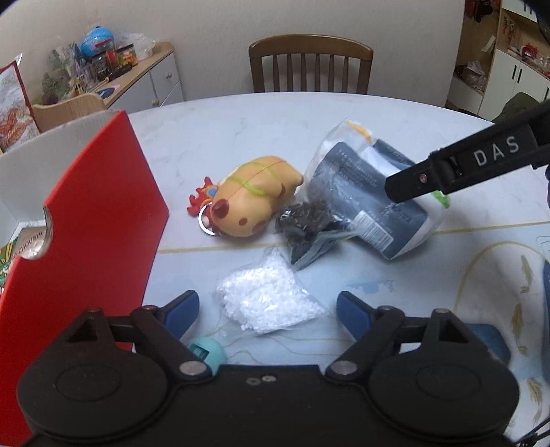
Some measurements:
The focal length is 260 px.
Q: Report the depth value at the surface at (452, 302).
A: approximately 14.8 cm
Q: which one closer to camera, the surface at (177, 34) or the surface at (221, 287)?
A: the surface at (221, 287)
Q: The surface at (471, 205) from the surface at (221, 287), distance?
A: approximately 24.7 cm
